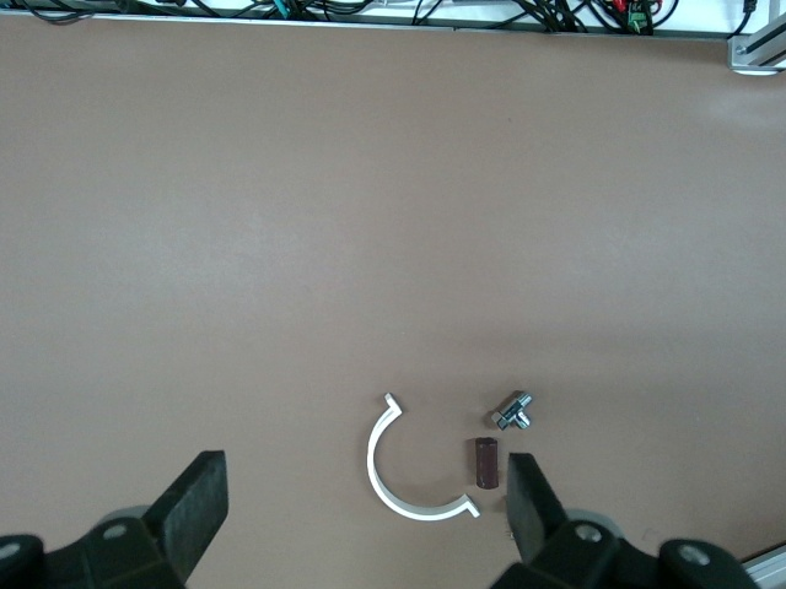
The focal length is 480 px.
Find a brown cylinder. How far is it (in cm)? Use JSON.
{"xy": [486, 475], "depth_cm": 62.2}
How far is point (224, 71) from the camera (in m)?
0.623
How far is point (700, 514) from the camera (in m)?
0.661
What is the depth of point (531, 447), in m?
0.649
